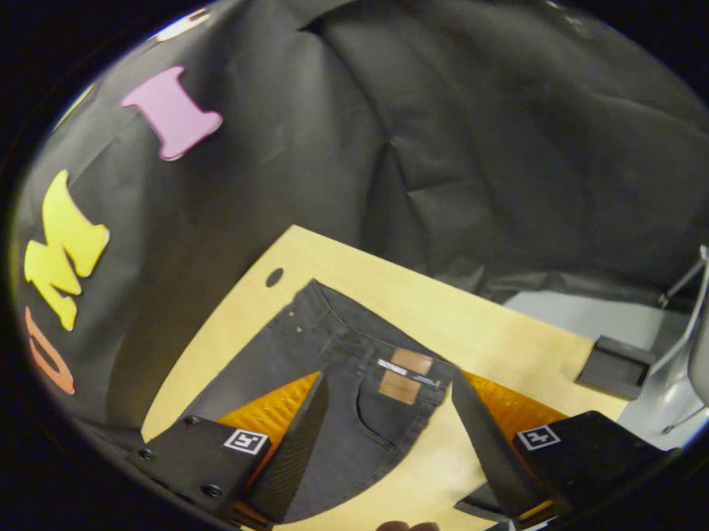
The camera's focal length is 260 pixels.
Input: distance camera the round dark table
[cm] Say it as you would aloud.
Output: not in the image
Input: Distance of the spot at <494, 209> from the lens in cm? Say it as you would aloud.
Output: seventy-six centimetres
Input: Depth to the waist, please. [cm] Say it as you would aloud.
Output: thirty-three centimetres
